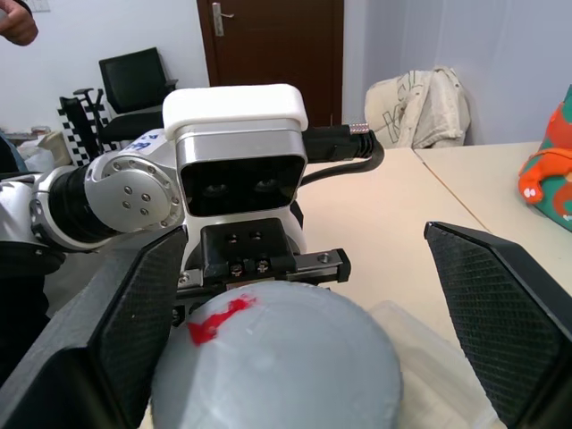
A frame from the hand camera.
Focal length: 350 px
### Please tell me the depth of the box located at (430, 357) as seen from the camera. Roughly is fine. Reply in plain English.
The box located at (430, 357) lies at roughly 28 centimeters from the camera.

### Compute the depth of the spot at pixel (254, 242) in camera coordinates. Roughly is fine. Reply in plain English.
The camera sees the spot at pixel (254, 242) at a depth of 14 centimeters.

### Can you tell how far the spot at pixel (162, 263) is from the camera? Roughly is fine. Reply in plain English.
By my estimate, the spot at pixel (162, 263) is 8 centimeters from the camera.

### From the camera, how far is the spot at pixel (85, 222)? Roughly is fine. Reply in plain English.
The depth of the spot at pixel (85, 222) is 24 centimeters.

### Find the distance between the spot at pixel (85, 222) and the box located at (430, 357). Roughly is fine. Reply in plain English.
Between the spot at pixel (85, 222) and the box located at (430, 357), the distance is 28 centimeters.

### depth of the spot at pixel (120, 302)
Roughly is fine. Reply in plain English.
The distance from the camera to the spot at pixel (120, 302) is 6 centimeters.

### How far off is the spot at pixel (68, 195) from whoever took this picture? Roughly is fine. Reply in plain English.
From the lens, the spot at pixel (68, 195) is about 23 centimeters away.

